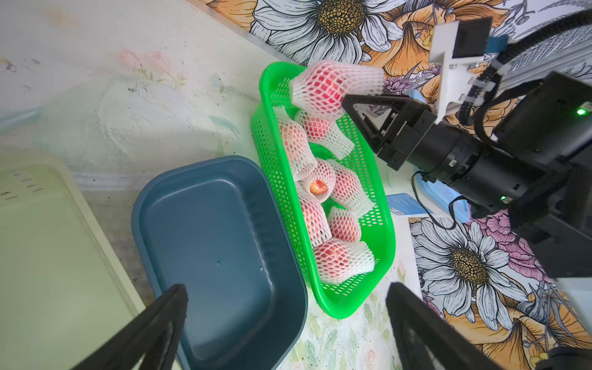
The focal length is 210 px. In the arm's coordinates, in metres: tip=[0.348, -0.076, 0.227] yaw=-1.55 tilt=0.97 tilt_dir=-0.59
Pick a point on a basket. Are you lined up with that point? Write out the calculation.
Basket: at (342, 298)
Spot straight below the gripper: (176, 261)
Error right in the picture ≈ 0.217 m
Error up in the picture ≈ -0.057 m
Picture right, in the arm's axes = (cos(yaw), sin(yaw)) = (cos(-1.55), sin(-1.55)) = (0.021, -1.000)
Picture up, in the arm's axes = (-sin(yaw), cos(yaw)) = (1.000, 0.021)
Move = error right × picture right + error up × picture up = 0.217 × (0.021, -1.000) + (-0.057) × (1.000, 0.021) = (-0.052, -0.218) m
Goal = tip + move = (0.348, -0.076) + (-0.052, -0.218) = (0.296, -0.294) m
Distance to move = √((-0.052)² + (-0.218)²) = 0.224 m
Lined up (within 0.02 m)? 0.224 ≥ 0.02, so no
